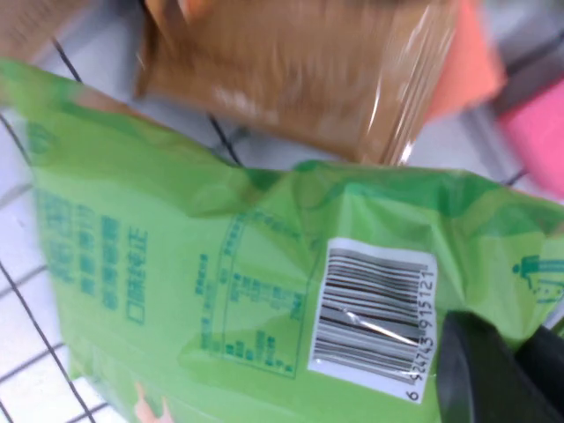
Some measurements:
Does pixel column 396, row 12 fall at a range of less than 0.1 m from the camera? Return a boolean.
False
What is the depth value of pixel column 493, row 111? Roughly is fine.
0.23 m
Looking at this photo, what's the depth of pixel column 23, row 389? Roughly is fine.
0.31 m
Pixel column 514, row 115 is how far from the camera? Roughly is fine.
0.22 m
